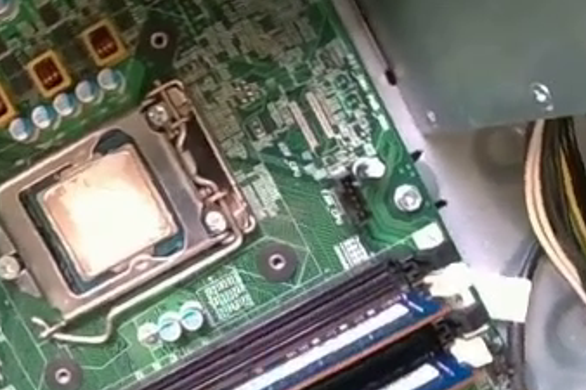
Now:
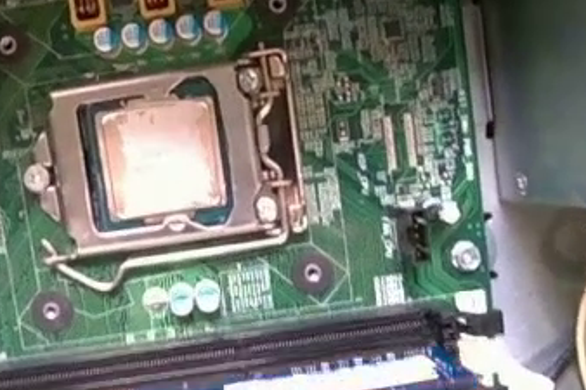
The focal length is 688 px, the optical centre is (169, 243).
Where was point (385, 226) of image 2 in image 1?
[327, 197]
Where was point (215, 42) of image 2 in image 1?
[117, 93]
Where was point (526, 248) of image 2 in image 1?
[463, 168]
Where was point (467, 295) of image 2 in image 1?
[422, 232]
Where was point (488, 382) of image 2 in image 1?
[466, 301]
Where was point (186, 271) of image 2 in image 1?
[166, 300]
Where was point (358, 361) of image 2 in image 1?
[343, 327]
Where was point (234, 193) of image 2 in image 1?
[181, 219]
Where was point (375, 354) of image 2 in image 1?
[356, 315]
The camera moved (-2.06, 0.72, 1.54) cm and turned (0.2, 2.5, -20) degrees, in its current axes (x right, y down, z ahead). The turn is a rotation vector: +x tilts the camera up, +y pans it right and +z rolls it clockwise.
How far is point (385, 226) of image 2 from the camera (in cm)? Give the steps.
Match in image 1: (327, 197)
Lens distortion: small
Corrected for the turn = (327, 197) rotated by (-0.2, -2.5, 20) degrees = (302, 251)
Shift in x = 302 - 385 = -83 px
Pixels from centre = 302 - 169 = 133 px
Depth = (focal length * move right - pixels from centre * move ahead) / shift = (688 * (-2.06) - 133 * 1.54) / (-83) = (-1417.28 - 204.82) / (-83) = -1622.1 / (-83) = 19.5 cm
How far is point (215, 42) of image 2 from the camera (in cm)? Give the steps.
Match in image 1: (117, 93)
Lens distortion: small
Corrected for the turn = (117, 93) rotated by (-0.2, -2.5, 20) degrees = (142, 81)
Shift in x = 142 - 215 = -73 px
Pixels from centre = 142 - 169 = -27 px
Depth = (focal length * move right - pixels from centre * move ahead) / shift = (688 * (-2.06) - (-27) * 1.54) / (-73) = (-1417.28 - (-41.58)) / (-73) = -1375.7 / (-73) = 18.8 cm
